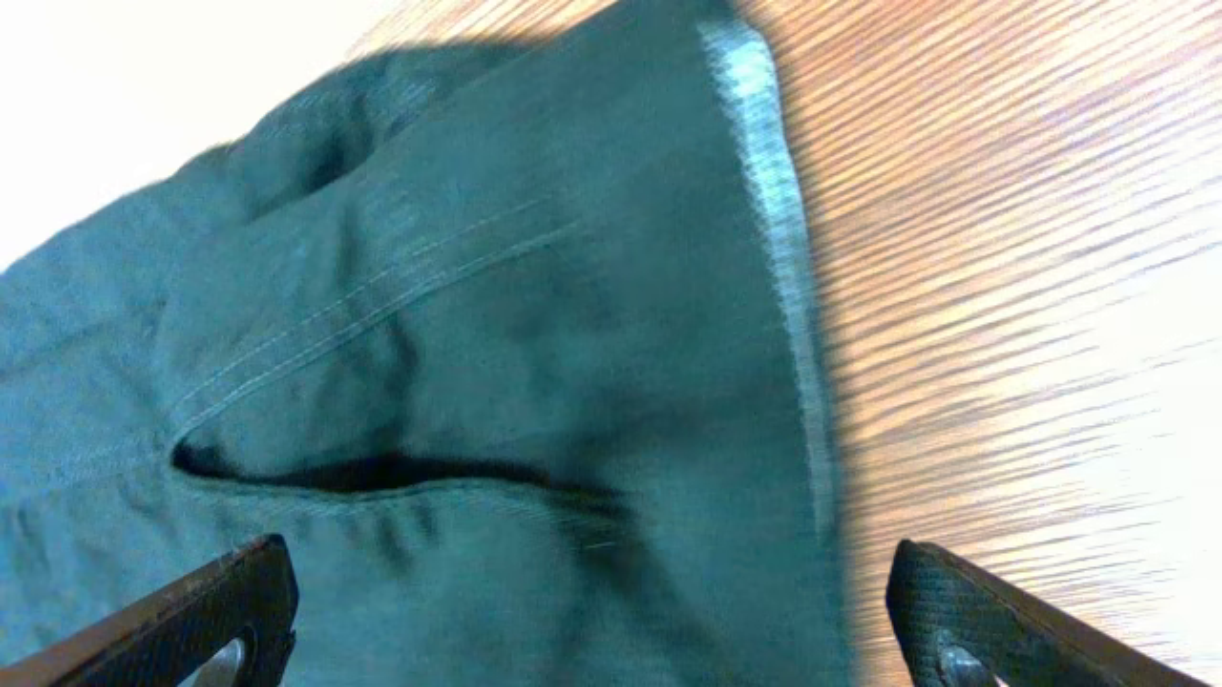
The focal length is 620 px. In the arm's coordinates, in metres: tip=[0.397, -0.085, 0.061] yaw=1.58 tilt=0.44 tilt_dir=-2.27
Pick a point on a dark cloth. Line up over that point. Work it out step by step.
Dark cloth: pixel (422, 344)
Going straight down, the gripper lands at: (695, 443)
Gap right in the picture ~ -0.082 m
Gap up in the picture ~ 0.021 m
Picture right, in the arm's axes = (cos(yaw), sin(yaw)) = (cos(1.58), sin(1.58)) = (-0.009, 1.000)
Picture up, in the arm's axes = (-sin(yaw), cos(yaw)) = (-1.000, -0.009)
Move = gap right * picture right + gap up * picture up = -0.082 * (-0.009, 1.000) + 0.021 * (-1.000, -0.009) = (-0.020, -0.082) m
Goal = tip + move = (0.397, -0.085) + (-0.020, -0.082) = (0.377, -0.167) m
Length of the move = sqrt((-0.020)**2 + (-0.082)**2) = 0.084 m
Lined up before the move (within 0.02 m)? 0.084 >= 0.02, so no
